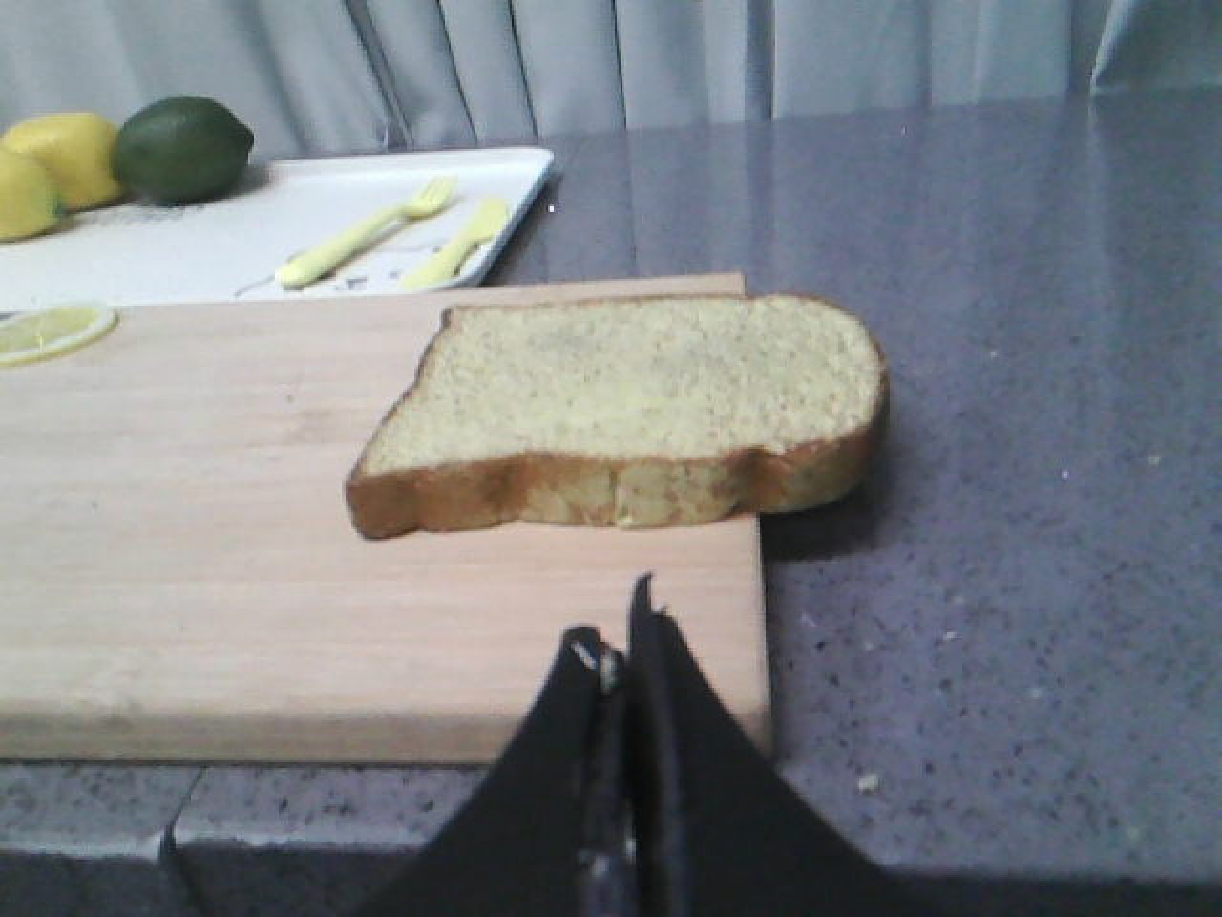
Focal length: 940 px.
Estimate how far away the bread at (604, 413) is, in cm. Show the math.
True size ≈ 13.8 cm
Opposite edges: (383, 423), (885, 402)
Apparent size = sqrt((885 - 383)^2 + (423 - 402)^2) = 502 px
Distance = focal length * true size / apparent size = 940 * 13.8 / 502 = 25.8 cm
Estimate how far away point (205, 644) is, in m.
0.218
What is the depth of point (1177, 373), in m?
0.318
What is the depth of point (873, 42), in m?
0.673
